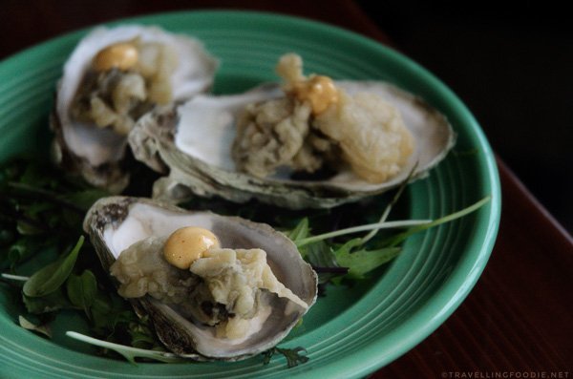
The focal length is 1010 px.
Where along the depth axis is the oyster shell at pixel x=215, y=167, counting from the camera?
36.0 centimeters

What's the 3D distance the green leafy garnish at pixel x=128, y=349 to the oyster shell at pixel x=215, y=167?
8.2 centimeters

Guess how far the green leafy garnish at pixel x=128, y=349 is from the lens.
30.5 centimeters

What's the z-distance of pixel x=350, y=283 from the camera?
33.7 centimeters

Does pixel x=318, y=97 lie beyond 80 centimeters of the camera? Yes or no?
no

Work out how far pixel x=413, y=285 is from the camera's viewpoint.
32.5 centimeters

distance from camera to pixel x=207, y=75?
40.4 centimeters

